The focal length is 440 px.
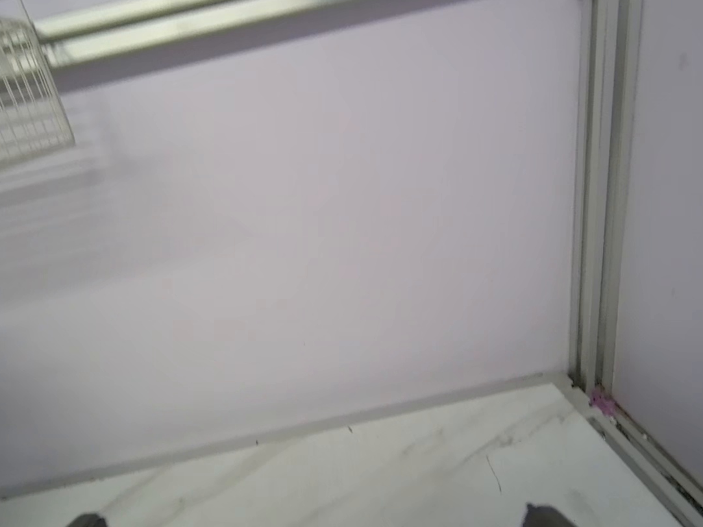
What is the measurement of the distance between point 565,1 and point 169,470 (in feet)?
1.811

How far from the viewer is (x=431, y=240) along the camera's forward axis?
0.447m

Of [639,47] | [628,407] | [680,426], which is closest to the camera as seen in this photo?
[639,47]

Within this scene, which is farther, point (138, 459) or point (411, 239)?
point (138, 459)

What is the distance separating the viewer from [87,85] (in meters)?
0.356

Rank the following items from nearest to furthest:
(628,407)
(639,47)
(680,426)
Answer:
(639,47), (680,426), (628,407)

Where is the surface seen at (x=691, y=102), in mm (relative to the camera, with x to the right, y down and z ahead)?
(239, -105, 341)

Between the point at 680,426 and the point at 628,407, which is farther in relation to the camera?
the point at 628,407

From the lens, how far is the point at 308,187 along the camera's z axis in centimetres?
41.1

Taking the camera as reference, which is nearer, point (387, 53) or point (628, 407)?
point (387, 53)

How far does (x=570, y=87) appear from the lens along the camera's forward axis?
0.419m

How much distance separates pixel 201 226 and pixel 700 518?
45.9 cm

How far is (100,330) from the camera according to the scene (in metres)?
0.424

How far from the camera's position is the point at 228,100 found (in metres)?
0.377

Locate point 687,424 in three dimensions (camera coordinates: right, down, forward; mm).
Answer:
(282, 128, 395)

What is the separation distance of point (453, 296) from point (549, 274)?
10.2 cm

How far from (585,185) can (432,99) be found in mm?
167

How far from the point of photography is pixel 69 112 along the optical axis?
35.9 cm

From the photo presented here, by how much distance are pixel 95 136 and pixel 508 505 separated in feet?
1.498

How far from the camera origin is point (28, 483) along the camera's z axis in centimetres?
46.1

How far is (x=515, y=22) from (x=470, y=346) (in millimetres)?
293

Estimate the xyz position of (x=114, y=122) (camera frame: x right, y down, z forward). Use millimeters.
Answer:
(-208, -114, 367)

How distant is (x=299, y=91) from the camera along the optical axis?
0.383m
